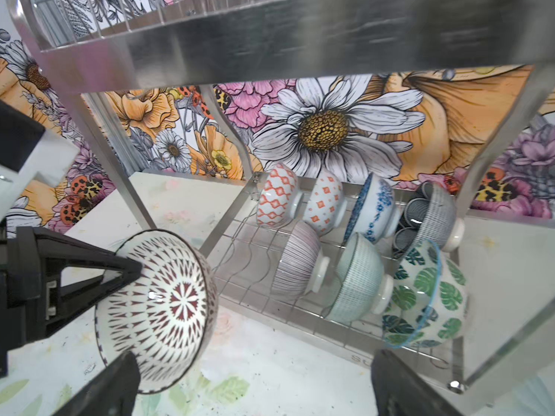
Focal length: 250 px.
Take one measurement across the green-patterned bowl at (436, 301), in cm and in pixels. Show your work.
Actual span: about 11.3 cm
Edges: (424, 348), (426, 239)
Span in the image = sqrt((426 - 424)^2 + (348 - 239)^2) = 109 px
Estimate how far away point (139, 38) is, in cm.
14.7
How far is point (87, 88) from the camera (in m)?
0.200
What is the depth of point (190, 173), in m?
0.784
